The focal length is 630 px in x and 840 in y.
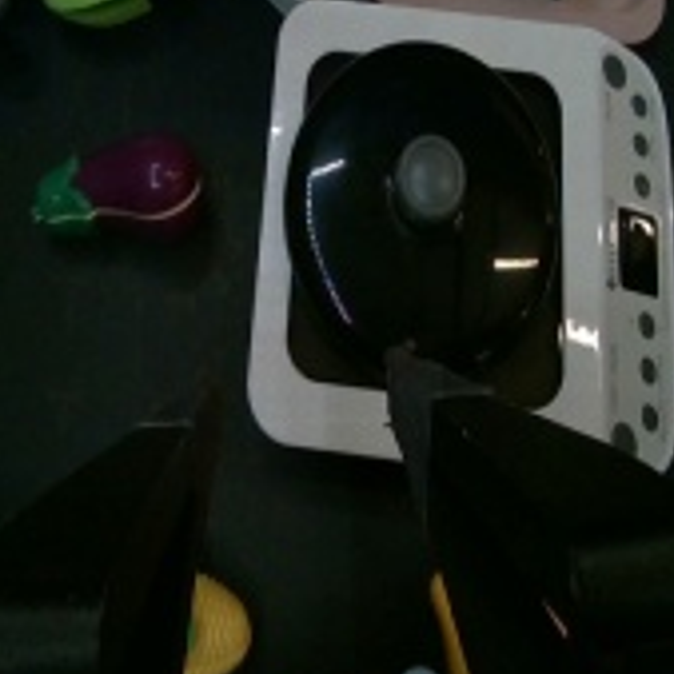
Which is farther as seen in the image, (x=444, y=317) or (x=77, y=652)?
(x=444, y=317)

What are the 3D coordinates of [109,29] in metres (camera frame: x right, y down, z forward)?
(-0.112, -0.114, 0.295)

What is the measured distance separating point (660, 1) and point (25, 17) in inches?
12.21

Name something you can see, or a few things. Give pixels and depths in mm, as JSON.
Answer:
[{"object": "white scale", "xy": [596, 193], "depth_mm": 259}]

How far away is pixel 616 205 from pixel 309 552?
16.7cm

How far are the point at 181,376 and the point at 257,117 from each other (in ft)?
0.323

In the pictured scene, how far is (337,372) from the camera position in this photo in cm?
24.7

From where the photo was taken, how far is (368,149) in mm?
238

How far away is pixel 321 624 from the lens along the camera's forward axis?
26.6 centimetres

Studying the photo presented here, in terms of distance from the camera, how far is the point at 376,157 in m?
0.237

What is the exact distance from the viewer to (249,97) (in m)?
0.293

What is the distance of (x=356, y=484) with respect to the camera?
0.273m

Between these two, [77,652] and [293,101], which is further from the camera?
[293,101]

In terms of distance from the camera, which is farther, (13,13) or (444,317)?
(13,13)

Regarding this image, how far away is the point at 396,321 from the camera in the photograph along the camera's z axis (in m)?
0.231

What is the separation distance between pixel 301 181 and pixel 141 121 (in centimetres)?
10.0

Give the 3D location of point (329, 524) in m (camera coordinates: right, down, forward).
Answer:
(-0.004, 0.060, 0.271)

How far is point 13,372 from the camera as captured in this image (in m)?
0.273
